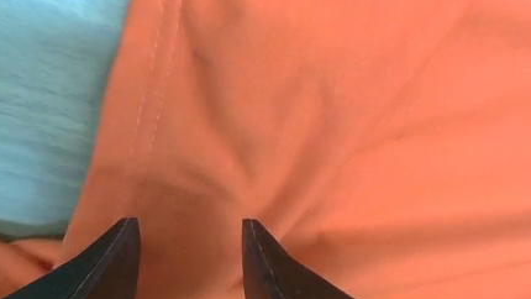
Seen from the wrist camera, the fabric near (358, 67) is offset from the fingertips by 0.059m to the right.
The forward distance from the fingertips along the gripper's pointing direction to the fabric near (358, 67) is 0.055m.
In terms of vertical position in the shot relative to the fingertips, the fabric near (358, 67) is further up.
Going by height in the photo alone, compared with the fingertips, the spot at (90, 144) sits higher.
